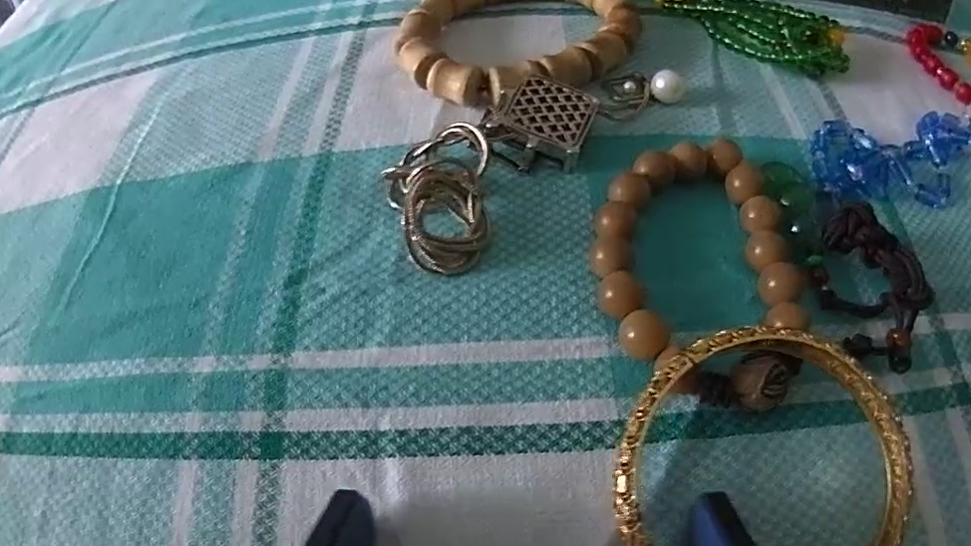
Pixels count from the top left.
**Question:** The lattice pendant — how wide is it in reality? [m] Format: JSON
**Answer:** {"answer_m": 0.026}

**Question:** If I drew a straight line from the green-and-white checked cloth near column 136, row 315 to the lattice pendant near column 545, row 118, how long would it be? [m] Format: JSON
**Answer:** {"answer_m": 0.129}

